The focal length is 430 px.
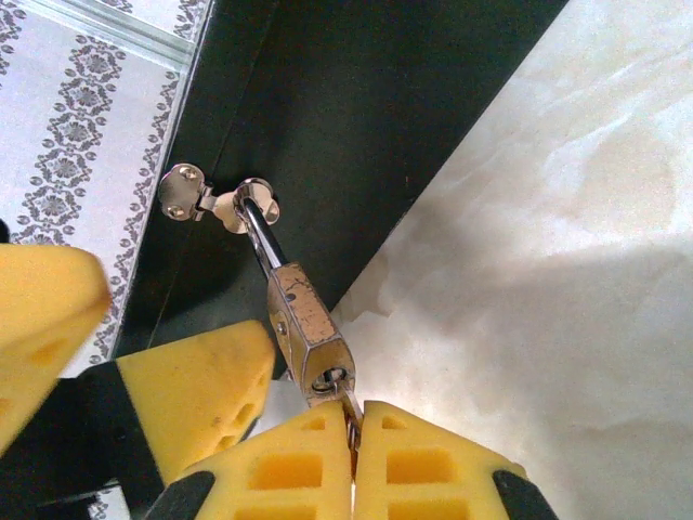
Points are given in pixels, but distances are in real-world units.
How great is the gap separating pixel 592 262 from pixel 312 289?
0.205ft

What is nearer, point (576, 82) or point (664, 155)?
point (664, 155)

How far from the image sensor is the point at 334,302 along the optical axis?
0.638 feet

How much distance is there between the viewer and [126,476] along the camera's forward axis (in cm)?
12.4

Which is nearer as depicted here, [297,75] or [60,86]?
[297,75]

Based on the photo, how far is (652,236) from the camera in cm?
8.3

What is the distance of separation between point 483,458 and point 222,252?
0.118 meters

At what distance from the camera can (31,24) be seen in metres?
0.628

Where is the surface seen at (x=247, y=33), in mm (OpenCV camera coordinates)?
(-25, -58, 106)

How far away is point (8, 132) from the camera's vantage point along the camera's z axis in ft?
1.974

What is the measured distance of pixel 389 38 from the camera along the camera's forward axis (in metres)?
0.116

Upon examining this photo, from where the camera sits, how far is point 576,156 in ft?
0.337

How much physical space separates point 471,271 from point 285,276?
0.057 m

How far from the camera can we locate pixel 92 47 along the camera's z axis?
0.665 m

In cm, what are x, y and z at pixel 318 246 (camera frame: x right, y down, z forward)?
(-1.1, -0.7, 16.6)

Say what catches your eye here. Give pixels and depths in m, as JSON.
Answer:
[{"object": "key", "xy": [349, 414], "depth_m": 0.084}]

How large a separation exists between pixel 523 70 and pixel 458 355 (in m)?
0.086

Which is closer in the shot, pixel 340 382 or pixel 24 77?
pixel 340 382
